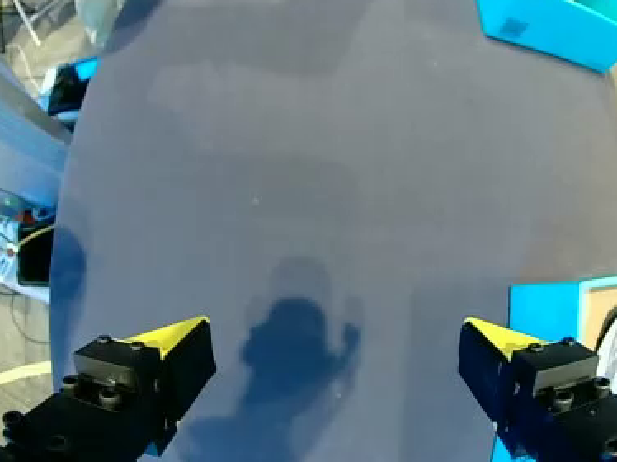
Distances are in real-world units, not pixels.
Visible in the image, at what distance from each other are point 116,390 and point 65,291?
1.473 ft

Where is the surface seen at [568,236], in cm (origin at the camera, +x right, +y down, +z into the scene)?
(38.9, 1.8, 41.8)

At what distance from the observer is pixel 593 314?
1.297ft

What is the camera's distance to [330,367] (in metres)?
0.397

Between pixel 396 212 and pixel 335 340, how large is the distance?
0.573 ft

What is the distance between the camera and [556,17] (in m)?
0.363

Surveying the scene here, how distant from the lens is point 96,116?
1.430 ft

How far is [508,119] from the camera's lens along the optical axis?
44.0cm

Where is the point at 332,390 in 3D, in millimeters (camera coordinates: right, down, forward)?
(26, 195, 393)

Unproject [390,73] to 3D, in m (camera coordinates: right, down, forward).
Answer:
(0.114, -0.223, 0.446)

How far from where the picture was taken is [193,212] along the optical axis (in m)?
0.419

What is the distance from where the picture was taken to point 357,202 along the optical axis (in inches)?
16.64

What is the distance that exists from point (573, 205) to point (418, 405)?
37.7 centimetres

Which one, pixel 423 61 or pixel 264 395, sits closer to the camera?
pixel 264 395

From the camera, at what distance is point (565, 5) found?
1.088 feet

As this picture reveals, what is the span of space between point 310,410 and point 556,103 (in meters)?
0.602

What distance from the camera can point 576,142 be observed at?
438mm

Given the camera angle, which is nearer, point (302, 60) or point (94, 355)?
point (94, 355)

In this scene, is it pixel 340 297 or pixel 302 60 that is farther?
pixel 302 60

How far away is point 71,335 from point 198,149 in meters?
0.325

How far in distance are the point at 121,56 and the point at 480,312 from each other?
25.76 inches

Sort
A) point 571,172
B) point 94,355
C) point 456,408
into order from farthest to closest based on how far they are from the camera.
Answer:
point 571,172
point 456,408
point 94,355

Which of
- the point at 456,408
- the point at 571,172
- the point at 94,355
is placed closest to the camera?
the point at 94,355
